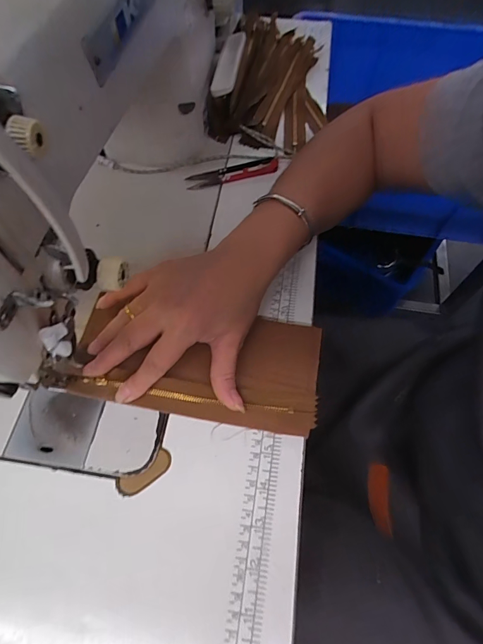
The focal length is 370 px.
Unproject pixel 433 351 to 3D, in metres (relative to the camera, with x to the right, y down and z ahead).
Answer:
(0.234, 0.036, 0.456)

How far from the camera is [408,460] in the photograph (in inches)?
16.01

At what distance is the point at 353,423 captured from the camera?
44.6cm

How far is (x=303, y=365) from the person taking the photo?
12.70 inches

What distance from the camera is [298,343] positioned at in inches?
13.10

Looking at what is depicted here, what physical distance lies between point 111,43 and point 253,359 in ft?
0.779

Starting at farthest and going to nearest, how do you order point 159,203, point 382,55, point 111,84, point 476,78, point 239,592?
point 382,55 → point 159,203 → point 476,78 → point 239,592 → point 111,84

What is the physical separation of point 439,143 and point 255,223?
0.161m

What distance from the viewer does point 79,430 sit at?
29.9 centimetres

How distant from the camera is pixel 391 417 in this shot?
43.8 cm

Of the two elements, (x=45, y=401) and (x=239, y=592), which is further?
(x=45, y=401)

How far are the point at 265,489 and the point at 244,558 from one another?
46 mm

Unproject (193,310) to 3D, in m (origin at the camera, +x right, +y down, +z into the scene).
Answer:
(-0.036, -0.008, 0.279)

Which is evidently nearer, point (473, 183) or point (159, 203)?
point (473, 183)

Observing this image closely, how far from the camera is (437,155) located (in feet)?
1.020

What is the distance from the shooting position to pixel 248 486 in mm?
281

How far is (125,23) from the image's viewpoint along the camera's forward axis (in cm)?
23.2

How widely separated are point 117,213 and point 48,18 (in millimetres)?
235

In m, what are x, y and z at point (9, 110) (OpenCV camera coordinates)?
(-0.095, -0.087, 0.153)

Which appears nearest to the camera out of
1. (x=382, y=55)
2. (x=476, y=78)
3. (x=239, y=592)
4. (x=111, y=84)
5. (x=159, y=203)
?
(x=111, y=84)

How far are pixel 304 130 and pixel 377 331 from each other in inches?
11.30

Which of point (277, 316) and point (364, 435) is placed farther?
point (364, 435)

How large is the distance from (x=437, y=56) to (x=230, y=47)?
0.578 meters
